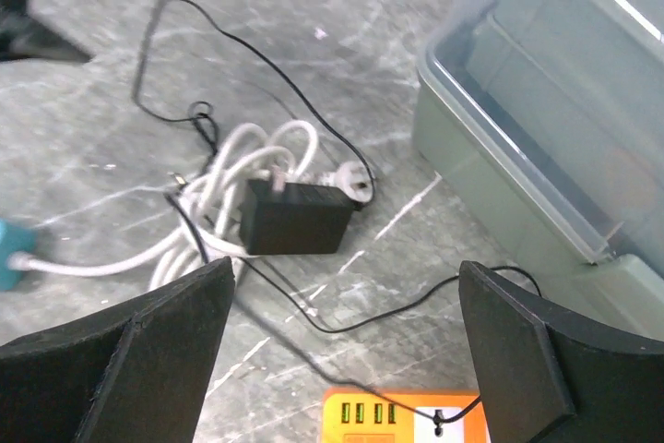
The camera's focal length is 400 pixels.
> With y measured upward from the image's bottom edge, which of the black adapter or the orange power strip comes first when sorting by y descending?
The black adapter
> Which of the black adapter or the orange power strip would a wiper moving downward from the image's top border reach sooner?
The black adapter
